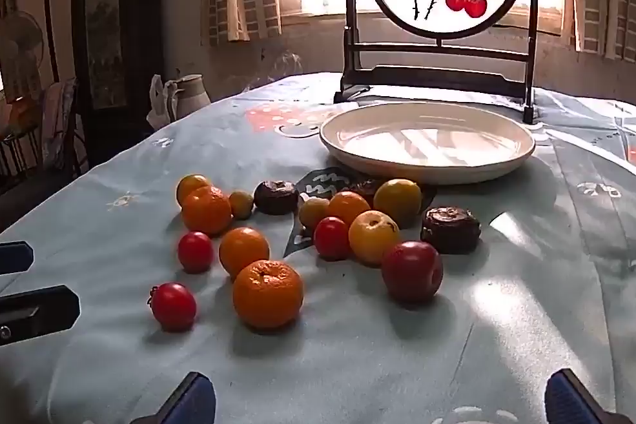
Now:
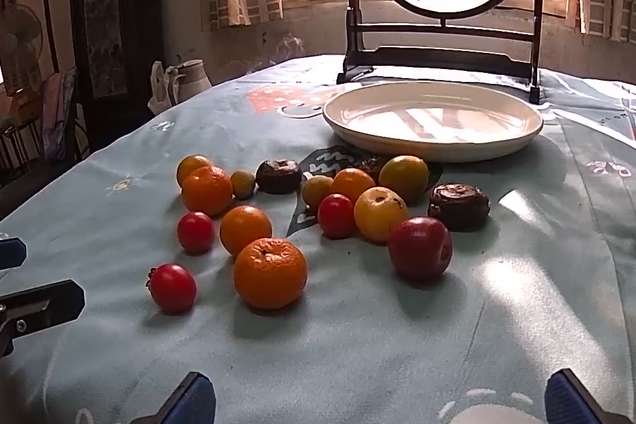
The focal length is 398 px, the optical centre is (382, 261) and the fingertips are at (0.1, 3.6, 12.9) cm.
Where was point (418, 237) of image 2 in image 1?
[410, 260]
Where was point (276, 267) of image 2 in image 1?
[273, 289]
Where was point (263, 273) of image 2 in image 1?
[261, 295]
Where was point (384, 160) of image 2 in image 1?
[379, 183]
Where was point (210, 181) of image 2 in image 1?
[210, 201]
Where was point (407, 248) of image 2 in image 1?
[399, 271]
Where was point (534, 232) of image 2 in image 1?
[524, 254]
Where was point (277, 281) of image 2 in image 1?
[274, 302]
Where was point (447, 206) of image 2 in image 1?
[439, 229]
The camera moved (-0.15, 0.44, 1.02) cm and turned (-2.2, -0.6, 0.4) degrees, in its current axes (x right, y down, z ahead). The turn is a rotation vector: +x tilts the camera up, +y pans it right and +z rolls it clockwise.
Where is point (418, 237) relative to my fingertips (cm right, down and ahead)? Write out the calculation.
Match in image 1: (410, 260)
Lens distortion: small
Without the rotation = (410, 260) rotated by (2.2, 0.6, -0.4) degrees = (414, 244)
Parallax in y = 244 - 237 = 7 px, too small to triangulate
Estimated depth ≈ 23.4 cm
Right of the camera = (x - centre x) * depth / focal length = (418 - 382) * 23.4 / 398 = 2.1 cm
Down from the camera = (y - centre y) * depth / focal length = (237 - 261) * 23.4 / 398 = -1.4 cm
Offset = (right, down, depth) - fingertips = (2.1, -1.4, 23.4) - (0.1, 3.6, 12.9) = (2.0, -5.0, 10.5) cm
Between the fingers? no
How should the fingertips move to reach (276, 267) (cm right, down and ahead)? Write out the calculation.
Match in image 1: (273, 289)
Lens distortion: small
Without the rotation = (273, 289) rotated by (2.2, 0.6, -0.4) degrees = (278, 274)
Parallax in y = 274 - 267 = 7 px, too small to triangulate
Estimated depth ≈ 22.0 cm
Right of the camera ≈ -6.0 cm
Down from the camera ≈ 0.4 cm
Offset = (right, down, depth) - fingertips = (-6.0, 0.4, 22.0) - (0.1, 3.6, 12.9) = (-6.1, -3.2, 9.1) cm
Between the fingers? no
